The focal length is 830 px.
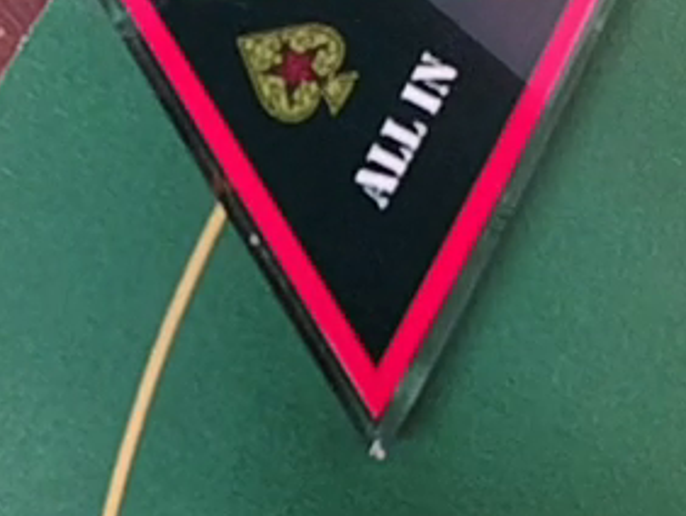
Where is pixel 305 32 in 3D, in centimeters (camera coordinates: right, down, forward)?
(-0.4, -2.6, 9.4)

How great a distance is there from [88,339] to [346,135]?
1.62 inches

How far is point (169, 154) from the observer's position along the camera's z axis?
103 mm

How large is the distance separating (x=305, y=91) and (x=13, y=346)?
49mm

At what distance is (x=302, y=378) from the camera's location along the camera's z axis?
100mm

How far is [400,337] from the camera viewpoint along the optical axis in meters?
0.090

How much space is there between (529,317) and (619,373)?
1.4 centimetres

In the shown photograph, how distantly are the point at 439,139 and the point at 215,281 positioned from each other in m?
0.032

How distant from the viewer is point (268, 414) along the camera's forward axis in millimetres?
99

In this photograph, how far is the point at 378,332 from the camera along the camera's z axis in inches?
3.55

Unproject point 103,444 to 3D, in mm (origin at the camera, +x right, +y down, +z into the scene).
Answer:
(-30, 23, 99)

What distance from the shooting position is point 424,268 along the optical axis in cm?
9.1

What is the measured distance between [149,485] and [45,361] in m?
0.021

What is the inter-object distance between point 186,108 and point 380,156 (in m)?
0.023

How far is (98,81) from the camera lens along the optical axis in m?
0.104

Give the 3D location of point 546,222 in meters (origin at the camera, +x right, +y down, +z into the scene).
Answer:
(0.026, -0.005, 0.102)

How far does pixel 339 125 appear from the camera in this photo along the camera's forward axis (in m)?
0.093

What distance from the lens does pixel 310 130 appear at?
9.3 centimetres
